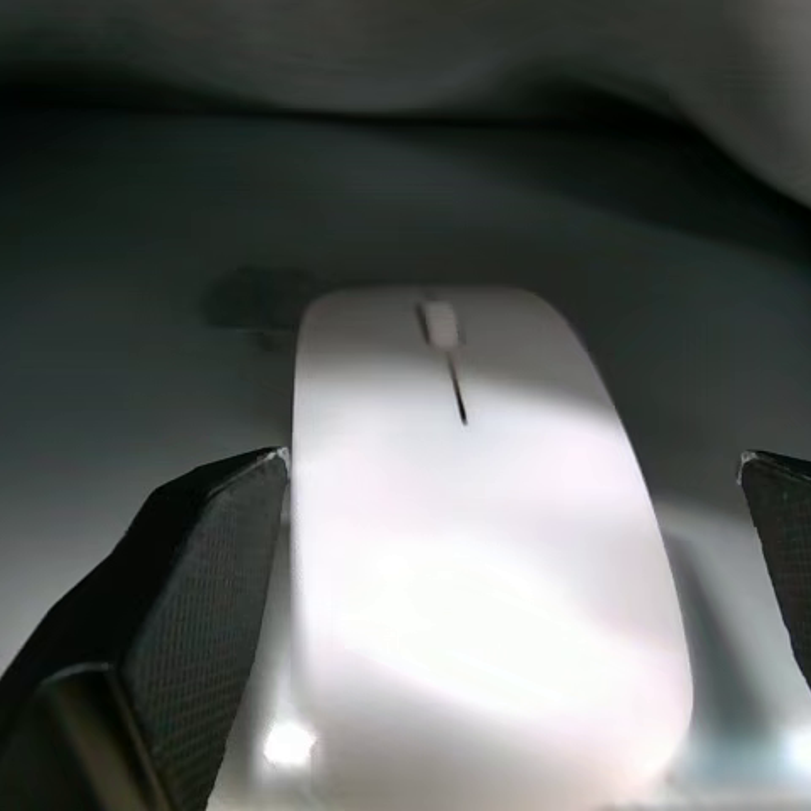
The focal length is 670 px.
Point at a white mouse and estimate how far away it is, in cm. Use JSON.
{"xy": [472, 524], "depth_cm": 9.4}
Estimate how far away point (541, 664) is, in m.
0.08
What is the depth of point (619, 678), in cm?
8.3
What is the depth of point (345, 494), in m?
0.09
